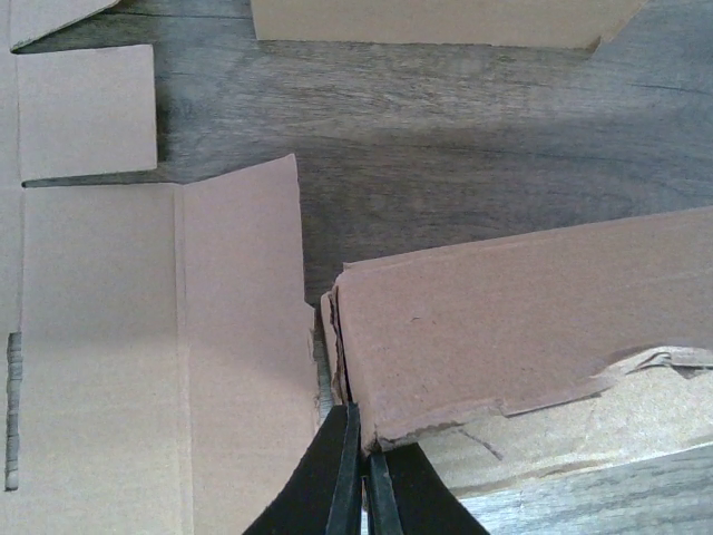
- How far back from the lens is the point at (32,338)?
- Roughly 17.3cm.
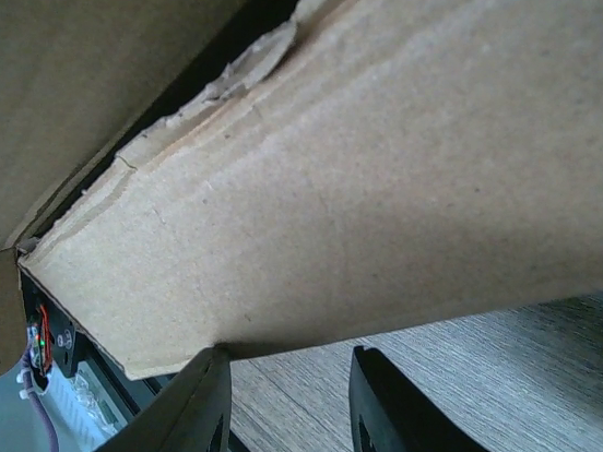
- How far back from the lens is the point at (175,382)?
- Roughly 7.3cm.
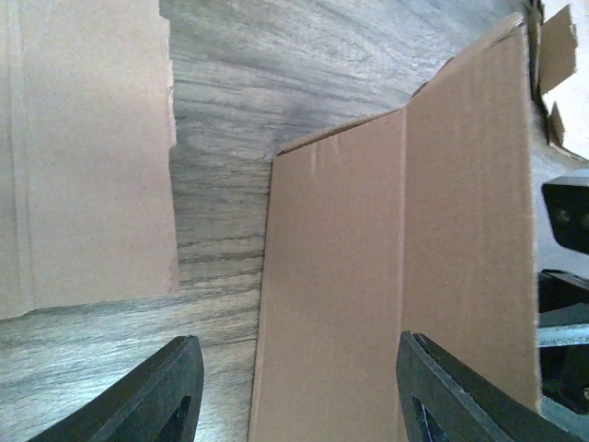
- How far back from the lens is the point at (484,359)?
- Roughly 10.1cm.
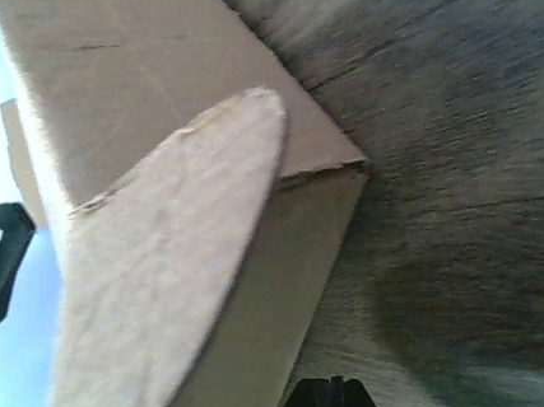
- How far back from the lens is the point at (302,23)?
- Roughly 10.9cm.
